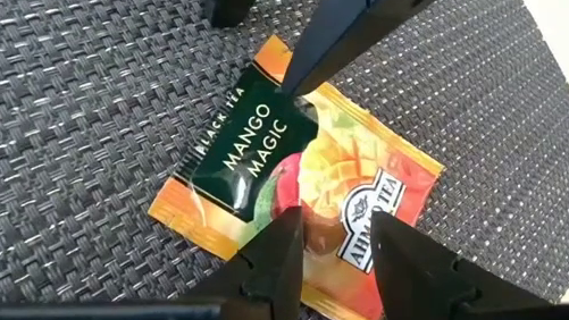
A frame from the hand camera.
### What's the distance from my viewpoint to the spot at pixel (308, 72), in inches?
3.7

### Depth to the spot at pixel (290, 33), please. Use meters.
0.139

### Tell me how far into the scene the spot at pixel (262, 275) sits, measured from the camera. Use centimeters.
6.7

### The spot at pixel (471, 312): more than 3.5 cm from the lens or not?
yes

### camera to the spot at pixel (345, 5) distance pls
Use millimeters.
77

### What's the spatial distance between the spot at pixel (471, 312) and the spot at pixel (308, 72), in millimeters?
66

